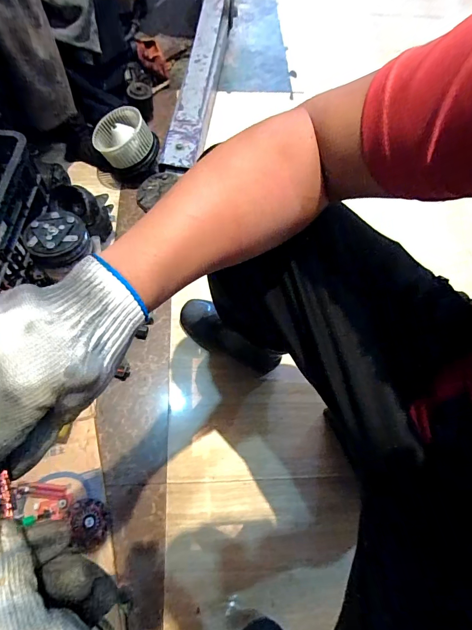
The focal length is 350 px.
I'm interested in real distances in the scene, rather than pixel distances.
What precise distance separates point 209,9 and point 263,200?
1198mm

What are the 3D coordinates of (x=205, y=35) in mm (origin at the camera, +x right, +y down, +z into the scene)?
(-96, -844, 1031)

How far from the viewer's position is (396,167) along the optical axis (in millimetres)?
253

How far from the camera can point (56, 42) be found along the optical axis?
779 millimetres

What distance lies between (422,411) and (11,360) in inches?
14.36

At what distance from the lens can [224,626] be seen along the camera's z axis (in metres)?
0.580

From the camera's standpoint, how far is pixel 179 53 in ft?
4.026

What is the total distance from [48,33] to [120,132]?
0.778 ft

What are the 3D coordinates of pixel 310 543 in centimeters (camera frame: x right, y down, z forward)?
(13.1, 41.0, 63.6)

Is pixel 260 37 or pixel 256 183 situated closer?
pixel 256 183

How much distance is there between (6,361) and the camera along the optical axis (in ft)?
0.574

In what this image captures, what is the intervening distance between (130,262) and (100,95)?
0.948 m

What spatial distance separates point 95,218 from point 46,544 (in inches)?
27.83

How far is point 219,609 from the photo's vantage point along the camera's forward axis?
1.936 ft

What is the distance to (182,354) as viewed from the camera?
0.766m

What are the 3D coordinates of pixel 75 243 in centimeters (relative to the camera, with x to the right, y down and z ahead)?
(-30.6, -13.6, 63.6)

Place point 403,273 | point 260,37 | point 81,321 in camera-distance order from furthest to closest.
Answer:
point 260,37 → point 403,273 → point 81,321

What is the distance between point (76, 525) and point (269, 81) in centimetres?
145.6

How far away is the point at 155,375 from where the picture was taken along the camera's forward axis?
75.1 cm

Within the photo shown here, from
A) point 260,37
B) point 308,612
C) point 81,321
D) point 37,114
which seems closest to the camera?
point 81,321

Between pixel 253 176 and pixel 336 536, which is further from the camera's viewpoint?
pixel 336 536

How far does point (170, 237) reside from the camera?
24.1 centimetres

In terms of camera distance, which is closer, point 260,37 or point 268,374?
point 268,374
